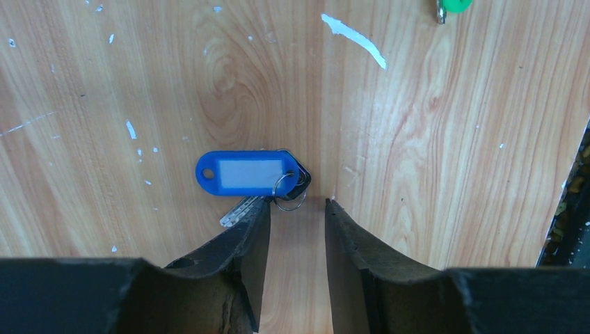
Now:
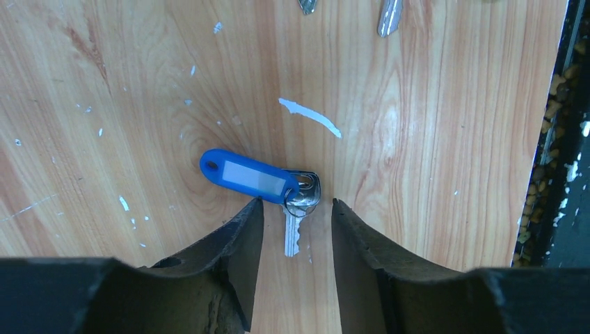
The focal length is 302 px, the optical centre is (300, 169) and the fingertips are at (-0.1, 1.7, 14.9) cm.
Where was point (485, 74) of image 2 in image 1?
[556, 4]
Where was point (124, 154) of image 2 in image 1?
[136, 68]
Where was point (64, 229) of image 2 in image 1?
[58, 156]
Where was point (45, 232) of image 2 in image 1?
[36, 157]
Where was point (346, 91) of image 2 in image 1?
[399, 13]
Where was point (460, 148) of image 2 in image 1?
[514, 93]
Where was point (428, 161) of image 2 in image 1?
[478, 105]
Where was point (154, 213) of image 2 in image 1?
[164, 144]
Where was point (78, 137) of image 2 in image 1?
[84, 42]
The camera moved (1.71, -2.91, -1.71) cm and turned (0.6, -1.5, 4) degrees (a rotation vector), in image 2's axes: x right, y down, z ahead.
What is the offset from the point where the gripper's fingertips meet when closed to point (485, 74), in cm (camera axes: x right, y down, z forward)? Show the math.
Same point in image 1: (556, 4)
Lens distortion: small
Without the rotation = (556, 4) rotated by (-0.6, 1.5, -4) degrees = (556, -14)
Parallax in y = -14 − 74 = -88 px
Pixels from centre = -14 − 169 = -183 px
Depth = (focal length × move down − pixels from centre × move ahead) / parallax = (302 × (-2.91) − (-183) × (-1.71)) / (-88) = (-878.82 − 312.93) / (-88) = -1191.75 / (-88) = 13.5 cm
Right of the camera = (x − centre x) × depth / focal length = (485 − 300) × 13.5 / 302 = 8.3 cm
Down from the camera = (y − centre y) × depth / focal length = (74 − 169) × 13.5 / 302 = -4.2 cm
From the fingertips = (right, down, depth) − fingertips = (8.3, -4.2, 13.5) − (-0.1, 1.7, 14.9) = (8.4, -5.9, -1.4) cm
Between the fingers? no
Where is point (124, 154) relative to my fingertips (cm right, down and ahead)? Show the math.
Same point in image 1: (136, 68)
Lens distortion: small
Without the rotation = (136, 68) rotated by (-0.6, 1.5, -4) degrees = (140, 84)
Parallax in y = 84 − 154 = -70 px
Pixels from centre = 84 − 169 = -85 px
Depth = (focal length × move down − pixels from centre × move ahead) / parallax = (302 × (-2.91) − (-85) × (-1.71)) / (-70) = (-878.82 − 145.35) / (-70) = -1024.17 / (-70) = 14.6 cm
Right of the camera = (x − centre x) × depth / focal length = (124 − 300) × 14.6 / 302 = -8.5 cm
Down from the camera = (y − centre y) × depth / focal length = (154 − 169) × 14.6 / 302 = -0.7 cm
From the fingertips = (right, down, depth) − fingertips = (-8.5, -0.7, 14.6) − (-0.1, 1.7, 14.9) = (-8.4, -2.4, -0.3) cm
Between the fingers? no
